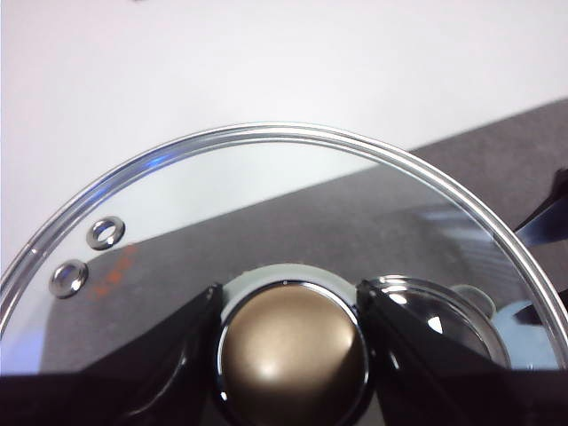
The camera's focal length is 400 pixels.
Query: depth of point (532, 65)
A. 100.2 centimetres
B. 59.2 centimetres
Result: A
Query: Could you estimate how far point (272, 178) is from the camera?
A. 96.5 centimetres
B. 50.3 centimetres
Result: A
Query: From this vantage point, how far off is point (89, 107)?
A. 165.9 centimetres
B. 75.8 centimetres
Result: B
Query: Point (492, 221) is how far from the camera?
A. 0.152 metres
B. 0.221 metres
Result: B
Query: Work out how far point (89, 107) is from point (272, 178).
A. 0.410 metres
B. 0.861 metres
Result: A
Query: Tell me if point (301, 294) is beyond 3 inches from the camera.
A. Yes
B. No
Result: A
